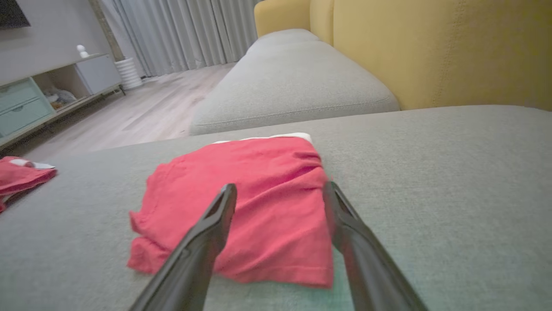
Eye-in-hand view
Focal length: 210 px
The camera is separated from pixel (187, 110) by 173 centimetres.
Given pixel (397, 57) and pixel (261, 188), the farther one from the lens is pixel (397, 57).
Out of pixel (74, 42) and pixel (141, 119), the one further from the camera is pixel (74, 42).
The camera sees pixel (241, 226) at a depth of 15 centimetres.
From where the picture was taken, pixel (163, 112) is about 180 centimetres away.
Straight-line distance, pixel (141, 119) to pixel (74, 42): 167 centimetres.
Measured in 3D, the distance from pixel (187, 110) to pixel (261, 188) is 179 centimetres.
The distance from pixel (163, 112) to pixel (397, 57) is 180 centimetres.
